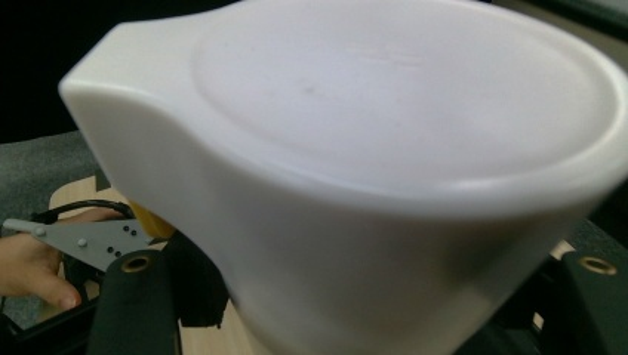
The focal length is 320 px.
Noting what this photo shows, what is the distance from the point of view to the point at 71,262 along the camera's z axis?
0.32 metres

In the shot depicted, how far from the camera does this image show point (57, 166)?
1210 millimetres

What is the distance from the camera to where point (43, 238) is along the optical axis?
247 mm

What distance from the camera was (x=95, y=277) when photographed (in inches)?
12.76

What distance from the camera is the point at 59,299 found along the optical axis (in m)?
0.28

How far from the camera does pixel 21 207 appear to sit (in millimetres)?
1094

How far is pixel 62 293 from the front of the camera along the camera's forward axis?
0.911 ft

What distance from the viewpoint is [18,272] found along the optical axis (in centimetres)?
28.7

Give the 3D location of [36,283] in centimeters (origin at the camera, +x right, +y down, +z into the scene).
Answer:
(-24.6, 9.4, 28.4)

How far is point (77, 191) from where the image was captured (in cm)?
39.6
